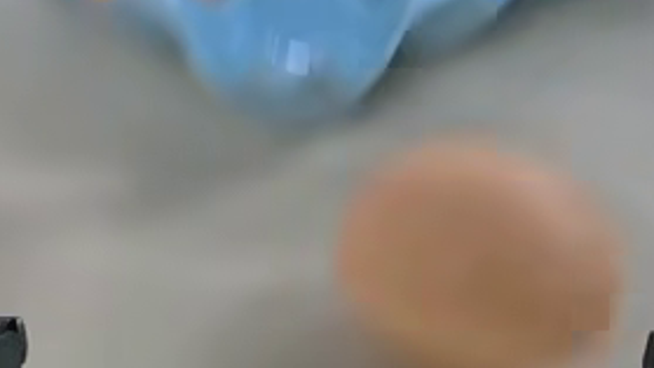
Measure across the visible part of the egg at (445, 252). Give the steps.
Actual size ≈ 4.9 cm
Edges: (344, 215), (614, 316)
Size in the image = √((614 − 344)² + (316 − 215)²) = 288 px
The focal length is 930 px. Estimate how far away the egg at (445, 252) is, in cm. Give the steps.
Distance = focal length × actual size / size in the image = 930 × 4.9 / 288 = 15.8 cm
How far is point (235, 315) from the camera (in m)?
0.180
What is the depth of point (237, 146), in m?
0.227
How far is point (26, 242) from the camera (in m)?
0.200
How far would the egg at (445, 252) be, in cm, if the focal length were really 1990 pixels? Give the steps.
Distance = focal length × actual size / size in the image = 1990 × 4.9 / 288 = 33.9 cm
